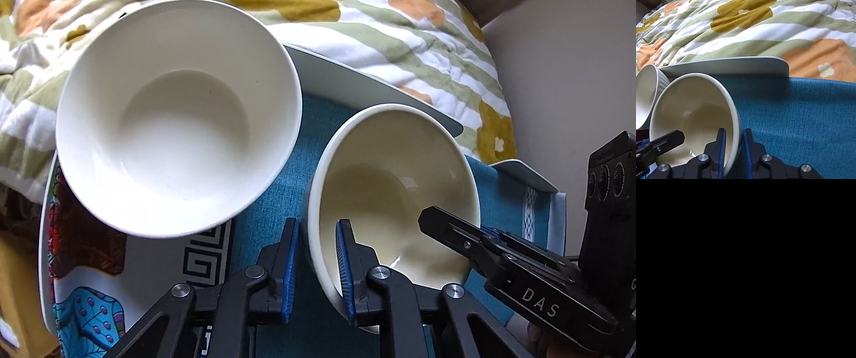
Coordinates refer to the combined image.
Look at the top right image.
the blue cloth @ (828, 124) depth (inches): 4.3
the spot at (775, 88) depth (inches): 5.5
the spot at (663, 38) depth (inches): 23.9
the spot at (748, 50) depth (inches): 14.3
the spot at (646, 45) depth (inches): 24.3
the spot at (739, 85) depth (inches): 6.1
